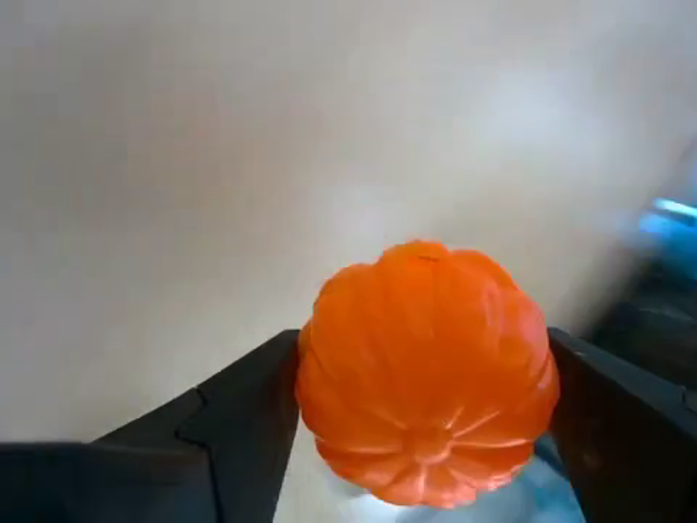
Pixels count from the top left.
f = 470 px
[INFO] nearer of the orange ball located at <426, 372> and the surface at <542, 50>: the orange ball located at <426, 372>
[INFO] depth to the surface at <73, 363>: 111 mm
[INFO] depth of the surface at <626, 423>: 63 mm
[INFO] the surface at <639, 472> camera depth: 60 mm
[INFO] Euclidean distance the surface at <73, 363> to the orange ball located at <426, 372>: 84 mm
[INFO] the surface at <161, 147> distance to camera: 102 mm
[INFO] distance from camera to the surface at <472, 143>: 168 mm
